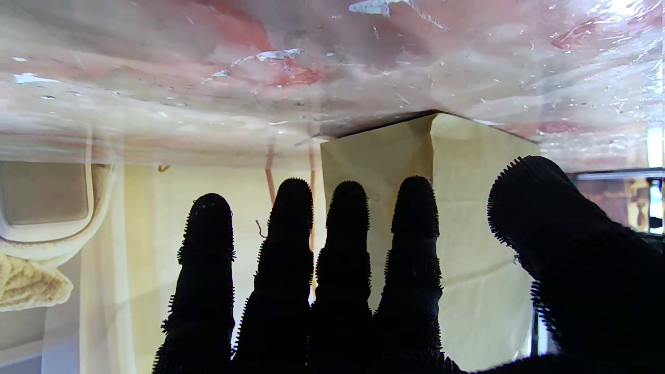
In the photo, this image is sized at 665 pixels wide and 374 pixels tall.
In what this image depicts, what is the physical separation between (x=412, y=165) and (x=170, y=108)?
144 millimetres

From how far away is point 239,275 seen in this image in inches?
19.74

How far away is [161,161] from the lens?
1.218 feet

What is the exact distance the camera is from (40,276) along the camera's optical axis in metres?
0.356

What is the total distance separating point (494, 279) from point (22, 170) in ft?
1.777

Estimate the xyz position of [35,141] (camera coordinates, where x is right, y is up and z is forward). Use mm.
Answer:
(-231, 39, 221)

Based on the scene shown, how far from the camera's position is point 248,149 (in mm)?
290

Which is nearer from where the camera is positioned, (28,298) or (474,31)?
(474,31)

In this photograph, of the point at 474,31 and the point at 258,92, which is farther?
the point at 258,92

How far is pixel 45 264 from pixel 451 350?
1.575ft

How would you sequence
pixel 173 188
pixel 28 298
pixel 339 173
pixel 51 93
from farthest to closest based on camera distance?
pixel 173 188, pixel 28 298, pixel 339 173, pixel 51 93

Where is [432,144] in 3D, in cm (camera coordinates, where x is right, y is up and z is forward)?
(6.2, 2.7, 16.9)

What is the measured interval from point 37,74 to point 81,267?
1.268 ft

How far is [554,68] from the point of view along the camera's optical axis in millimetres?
113

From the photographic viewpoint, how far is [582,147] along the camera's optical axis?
334 mm

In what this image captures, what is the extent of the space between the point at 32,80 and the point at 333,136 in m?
0.177

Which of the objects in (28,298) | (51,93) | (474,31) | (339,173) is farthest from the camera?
(28,298)

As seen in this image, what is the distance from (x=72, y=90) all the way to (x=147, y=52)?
2.34 inches

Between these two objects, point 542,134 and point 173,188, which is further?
point 173,188

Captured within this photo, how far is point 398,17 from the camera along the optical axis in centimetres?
7.9

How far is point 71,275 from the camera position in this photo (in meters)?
0.374

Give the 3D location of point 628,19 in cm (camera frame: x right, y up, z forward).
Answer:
(8.7, 4.9, 8.0)

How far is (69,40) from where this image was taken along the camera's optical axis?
8.4 cm
